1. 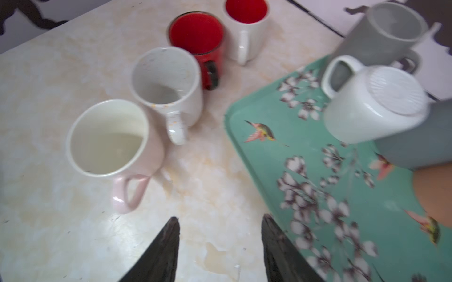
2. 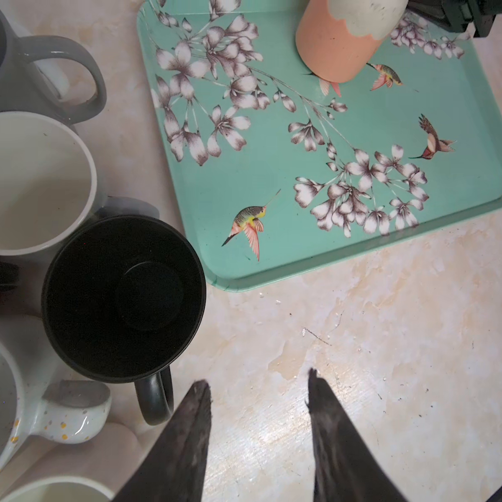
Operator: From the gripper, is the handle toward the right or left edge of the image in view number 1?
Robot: right
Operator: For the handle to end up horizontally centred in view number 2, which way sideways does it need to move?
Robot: right
